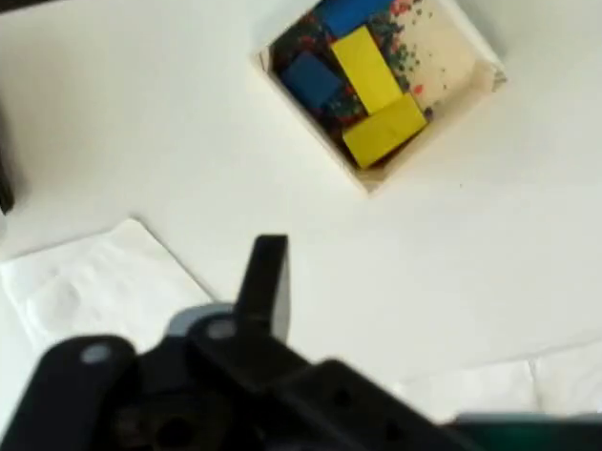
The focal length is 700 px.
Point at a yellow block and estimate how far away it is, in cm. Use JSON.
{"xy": [357, 50], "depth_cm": 50.1}
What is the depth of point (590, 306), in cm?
57.4
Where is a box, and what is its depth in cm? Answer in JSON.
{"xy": [446, 66], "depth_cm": 52.3}
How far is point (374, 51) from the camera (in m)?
0.50
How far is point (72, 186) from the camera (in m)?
0.55
